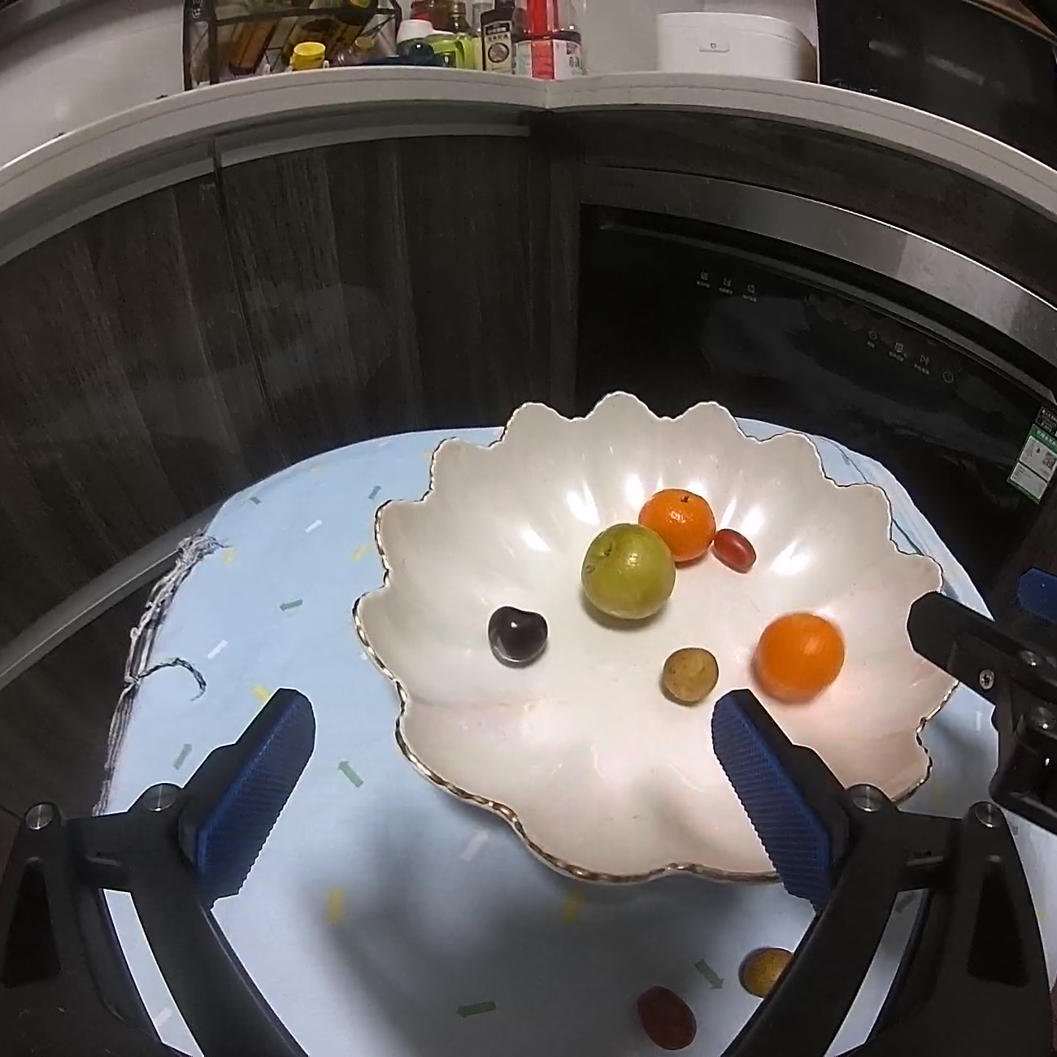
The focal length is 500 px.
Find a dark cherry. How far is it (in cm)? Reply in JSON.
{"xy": [516, 635], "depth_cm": 23.2}
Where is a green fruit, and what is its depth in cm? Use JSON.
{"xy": [628, 571], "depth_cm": 23.2}
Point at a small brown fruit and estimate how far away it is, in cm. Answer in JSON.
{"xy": [689, 673], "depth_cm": 21.2}
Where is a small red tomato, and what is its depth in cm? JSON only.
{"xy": [734, 550], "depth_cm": 27.7}
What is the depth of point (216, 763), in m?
0.073
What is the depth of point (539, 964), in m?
0.144
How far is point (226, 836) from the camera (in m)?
0.063
